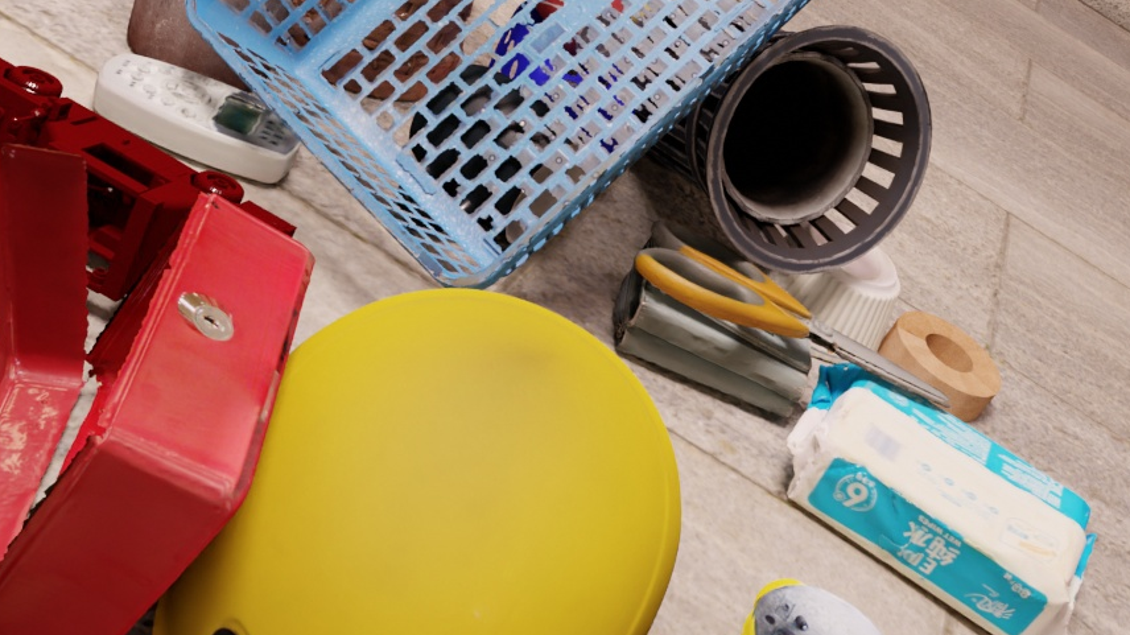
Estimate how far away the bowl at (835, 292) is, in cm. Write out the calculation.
Edges: (770, 275), (898, 275)
True span parallel to the image plane ≈ 9.6 cm
Span in the image = 898 - 770 = 128 px
Focal length ≈ 1210 px
Distance from the camera = focal length * true span / span in the image = 1210 * 9.6 / 128 = 90.8 cm
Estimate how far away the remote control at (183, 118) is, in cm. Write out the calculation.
Edges: (97, 77), (295, 157)
True span parallel to the image plane ≈ 12.5 cm
Span in the image = sqrt((295 - 97)^2 + (157 - 77)^2) = 214 px
Distance from the camera = focal length * true span / span in the image = 1210 * 12.5 / 214 = 70.7 cm
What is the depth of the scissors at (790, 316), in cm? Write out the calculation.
Edges: (651, 235), (949, 408)
True span parallel to the image plane ≈ 21.6 cm
Span in the image = sqrt((949 - 651)^2 + (408 - 235)^2) = 345 px
Distance from the camera = focal length * true span / span in the image = 1210 * 21.6 / 345 = 75.8 cm
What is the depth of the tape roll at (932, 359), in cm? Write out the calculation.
Edges: (895, 320), (991, 400)
True span parallel to the image plane ≈ 9.6 cm
Span in the image = sqrt((991 - 895)^2 + (400 - 320)^2) = 125 px
Distance from the camera = focal length * true span / span in the image = 1210 * 9.6 / 125 = 92.9 cm
